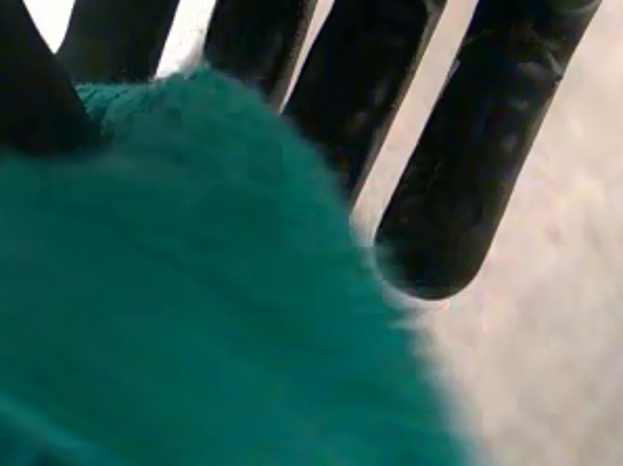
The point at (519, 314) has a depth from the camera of 72.0 centimetres.
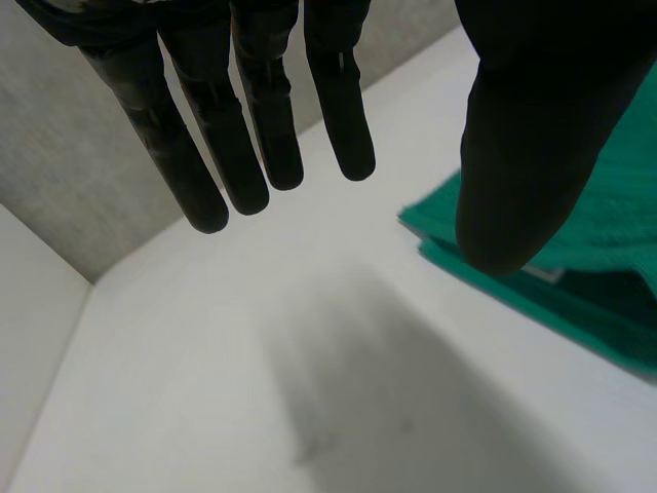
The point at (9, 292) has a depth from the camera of 50.1 centimetres.
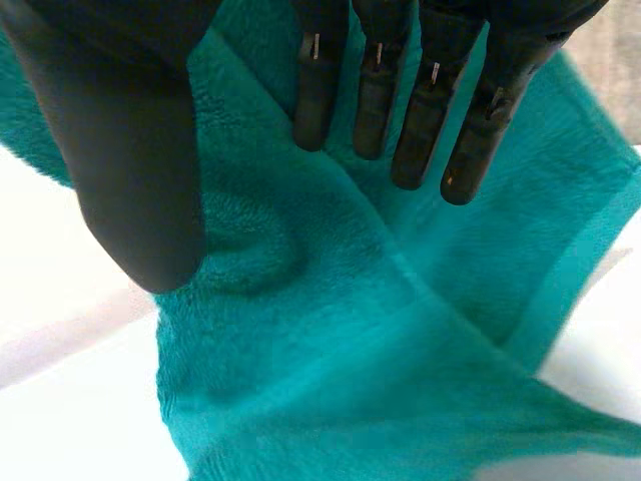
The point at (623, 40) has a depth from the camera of 43.9 centimetres.
